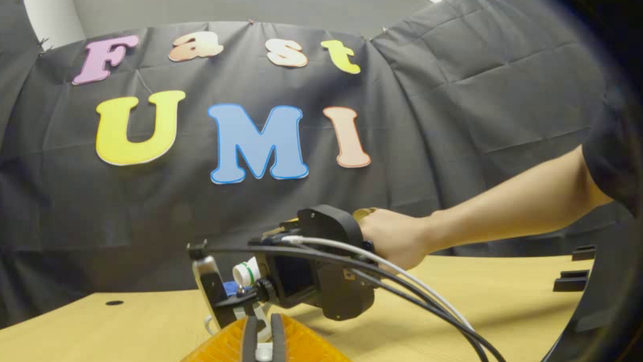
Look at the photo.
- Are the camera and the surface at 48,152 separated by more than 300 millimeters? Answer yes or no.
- Yes
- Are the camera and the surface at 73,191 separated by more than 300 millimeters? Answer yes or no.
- Yes
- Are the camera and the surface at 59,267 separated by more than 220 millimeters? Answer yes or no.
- Yes
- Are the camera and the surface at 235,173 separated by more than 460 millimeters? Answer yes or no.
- Yes
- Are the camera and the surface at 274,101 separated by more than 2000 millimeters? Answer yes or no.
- No
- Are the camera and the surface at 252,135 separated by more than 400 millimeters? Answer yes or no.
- Yes
